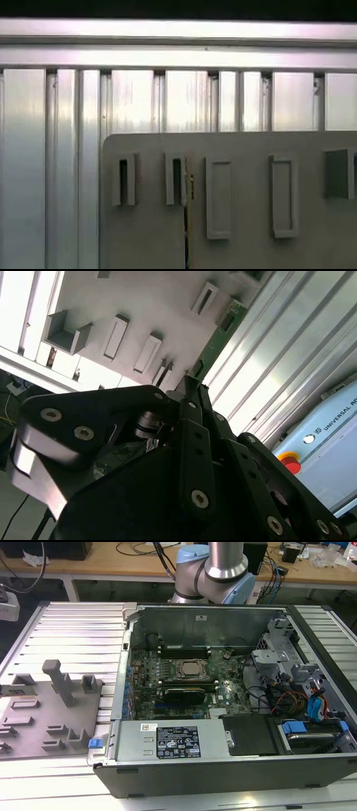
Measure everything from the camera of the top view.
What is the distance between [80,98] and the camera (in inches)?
12.78

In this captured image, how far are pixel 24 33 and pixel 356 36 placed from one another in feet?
0.810

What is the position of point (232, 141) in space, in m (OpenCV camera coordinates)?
(0.039, 0.006, 0.316)

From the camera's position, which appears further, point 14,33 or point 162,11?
point 162,11

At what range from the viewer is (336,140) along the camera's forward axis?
0.322m

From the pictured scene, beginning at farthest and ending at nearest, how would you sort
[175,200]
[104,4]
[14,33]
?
[104,4]
[14,33]
[175,200]

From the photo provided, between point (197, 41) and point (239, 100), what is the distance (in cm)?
5.4

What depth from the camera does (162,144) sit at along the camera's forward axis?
1.030ft

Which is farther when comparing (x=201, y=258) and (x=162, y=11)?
(x=162, y=11)

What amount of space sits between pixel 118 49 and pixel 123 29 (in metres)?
0.015

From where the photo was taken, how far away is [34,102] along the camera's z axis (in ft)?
1.055

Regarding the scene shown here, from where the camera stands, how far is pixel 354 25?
1.099ft

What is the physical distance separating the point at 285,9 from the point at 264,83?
948 mm

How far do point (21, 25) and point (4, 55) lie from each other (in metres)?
0.025

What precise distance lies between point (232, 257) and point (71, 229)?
0.121 m

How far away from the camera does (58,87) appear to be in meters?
0.323

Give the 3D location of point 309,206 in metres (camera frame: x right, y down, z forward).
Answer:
(0.096, 0.053, 0.316)

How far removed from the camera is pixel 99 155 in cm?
32.1

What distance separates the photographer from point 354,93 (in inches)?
13.08

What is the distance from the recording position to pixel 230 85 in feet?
1.079

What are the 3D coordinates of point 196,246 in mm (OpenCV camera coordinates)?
(13, 81, 309)

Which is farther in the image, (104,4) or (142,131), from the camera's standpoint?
(104,4)

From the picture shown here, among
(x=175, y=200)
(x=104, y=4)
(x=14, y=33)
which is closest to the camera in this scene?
(x=175, y=200)
